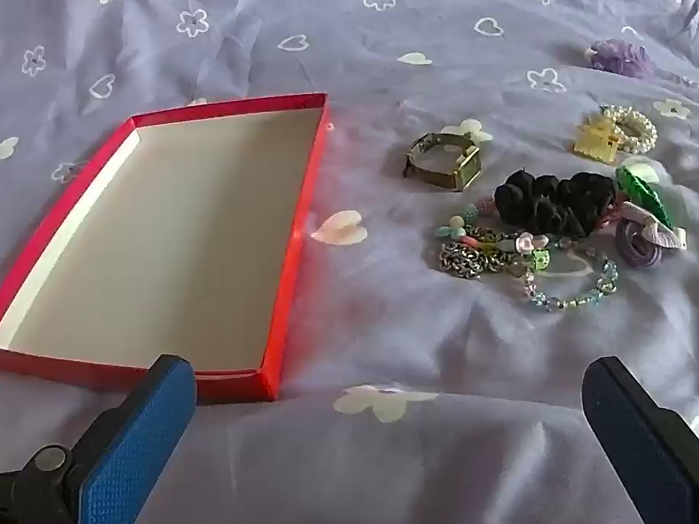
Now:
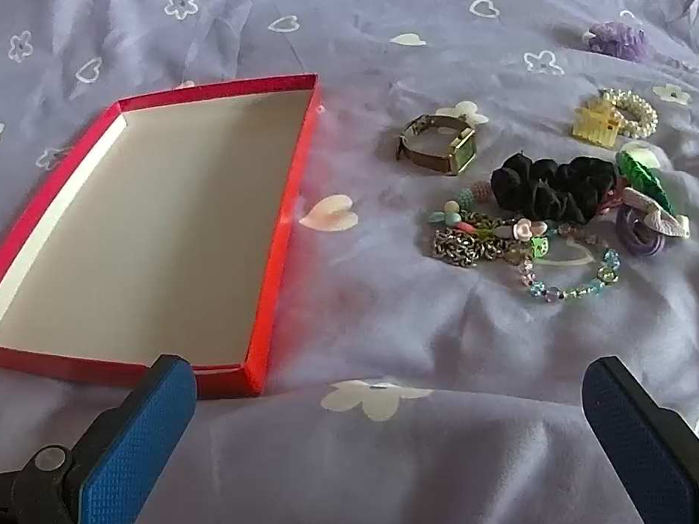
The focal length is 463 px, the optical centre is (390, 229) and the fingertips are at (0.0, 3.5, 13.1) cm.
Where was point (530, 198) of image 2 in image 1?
[532, 212]
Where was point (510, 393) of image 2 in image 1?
[512, 397]
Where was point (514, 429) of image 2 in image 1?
[516, 430]
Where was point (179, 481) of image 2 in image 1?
[191, 481]
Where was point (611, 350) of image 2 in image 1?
[610, 352]
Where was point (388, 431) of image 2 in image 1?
[397, 432]
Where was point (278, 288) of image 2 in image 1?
[291, 299]
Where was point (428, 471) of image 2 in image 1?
[435, 470]
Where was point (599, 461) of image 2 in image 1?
[598, 462]
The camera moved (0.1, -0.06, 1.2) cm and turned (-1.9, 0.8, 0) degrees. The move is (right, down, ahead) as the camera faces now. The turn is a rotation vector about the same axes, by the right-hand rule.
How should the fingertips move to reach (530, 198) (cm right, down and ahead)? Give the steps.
In image 1: (532, 212)
Lens distortion: small
With the camera's turn undone = (532, 212) rotated by (1.9, -0.8, 0) degrees = (525, 197)
Disparity in x = 525 - 530 = -5 px, too small to triangulate
Depth by eye ≈ 26.4 cm
Right of the camera ≈ 8.3 cm
Down from the camera ≈ -1.8 cm
Offset = (right, down, depth) - fingertips = (8.3, -1.8, 26.4) - (0.0, 3.5, 13.1) = (8.3, -5.3, 13.3) cm
Between the fingers? no
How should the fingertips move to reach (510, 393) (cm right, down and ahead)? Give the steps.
In image 1: (512, 397)
Lens distortion: too large to triangulate
Depth by eye ≈ 18.6 cm
Right of the camera ≈ 5.2 cm
Down from the camera ≈ 7.1 cm
Offset = (right, down, depth) - fingertips = (5.2, 7.1, 18.6) - (0.0, 3.5, 13.1) = (5.2, 3.6, 5.5) cm
Between the fingers? no
